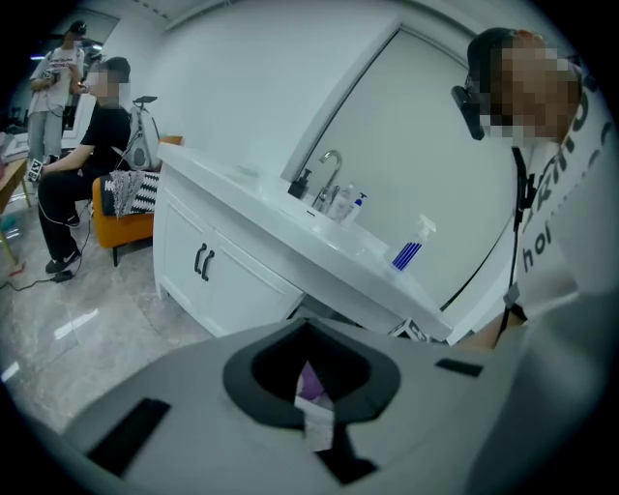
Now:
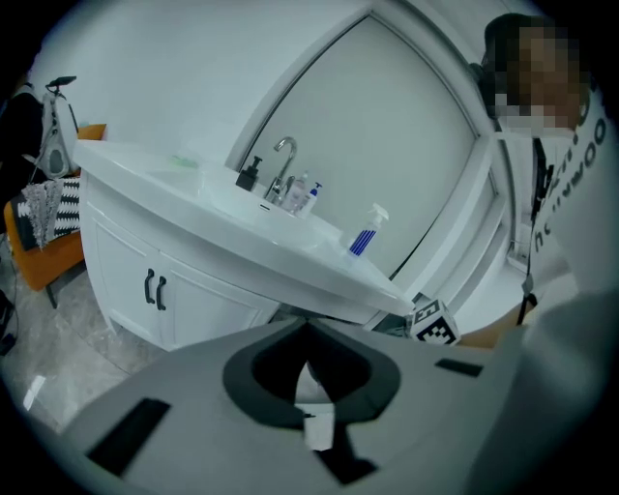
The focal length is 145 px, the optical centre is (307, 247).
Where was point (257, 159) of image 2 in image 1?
[307, 171]
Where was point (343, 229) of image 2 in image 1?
[388, 244]
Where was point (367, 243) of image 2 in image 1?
[411, 257]
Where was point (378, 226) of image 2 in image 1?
[424, 239]
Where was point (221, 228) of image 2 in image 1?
[263, 212]
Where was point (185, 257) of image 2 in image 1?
[234, 237]
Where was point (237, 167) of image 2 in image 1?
[292, 179]
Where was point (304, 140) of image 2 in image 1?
[351, 155]
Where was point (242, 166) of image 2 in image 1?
[296, 178]
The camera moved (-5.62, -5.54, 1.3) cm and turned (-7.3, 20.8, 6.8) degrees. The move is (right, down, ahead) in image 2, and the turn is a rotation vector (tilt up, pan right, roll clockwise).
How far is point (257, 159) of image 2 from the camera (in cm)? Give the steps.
Same point in image 1: (307, 171)
Lens distortion: too large to triangulate
Estimated depth ≈ 51.7 cm
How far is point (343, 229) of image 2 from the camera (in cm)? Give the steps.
Same point in image 1: (388, 244)
Lens distortion: too large to triangulate
Estimated depth ≈ 100.6 cm
